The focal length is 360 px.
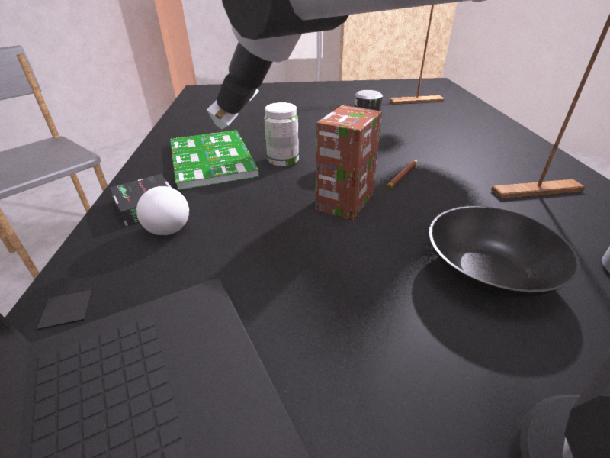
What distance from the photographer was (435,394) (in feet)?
1.115

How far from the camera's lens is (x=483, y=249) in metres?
0.507

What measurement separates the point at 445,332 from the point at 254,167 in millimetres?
464

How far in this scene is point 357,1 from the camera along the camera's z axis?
26.8 centimetres

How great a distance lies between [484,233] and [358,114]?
257 millimetres

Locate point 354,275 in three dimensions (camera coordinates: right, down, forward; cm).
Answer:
(6.6, 6.2, 47.2)

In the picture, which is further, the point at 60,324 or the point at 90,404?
the point at 60,324

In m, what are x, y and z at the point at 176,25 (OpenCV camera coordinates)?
(-0.887, -1.403, 2.454)

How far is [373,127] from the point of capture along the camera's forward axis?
0.535 m

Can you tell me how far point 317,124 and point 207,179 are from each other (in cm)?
26.4

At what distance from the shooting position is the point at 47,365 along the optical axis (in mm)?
355

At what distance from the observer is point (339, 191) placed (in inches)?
21.98

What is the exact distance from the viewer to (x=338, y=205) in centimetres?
57.4

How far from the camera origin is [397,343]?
38.7 cm

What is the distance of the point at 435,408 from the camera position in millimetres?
329

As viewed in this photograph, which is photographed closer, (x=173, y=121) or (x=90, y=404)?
(x=90, y=404)

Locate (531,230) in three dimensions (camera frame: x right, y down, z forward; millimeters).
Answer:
(313, 2, 490)

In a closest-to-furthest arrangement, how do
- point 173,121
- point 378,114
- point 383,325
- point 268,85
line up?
1. point 383,325
2. point 378,114
3. point 173,121
4. point 268,85

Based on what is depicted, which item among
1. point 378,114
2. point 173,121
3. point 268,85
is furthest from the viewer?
point 268,85

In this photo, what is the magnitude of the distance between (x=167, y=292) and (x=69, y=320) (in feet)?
0.358

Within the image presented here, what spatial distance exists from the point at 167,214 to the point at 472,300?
42.2 centimetres

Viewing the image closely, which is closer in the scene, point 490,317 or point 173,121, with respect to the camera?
point 490,317

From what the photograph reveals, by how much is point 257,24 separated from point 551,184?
58.7 cm
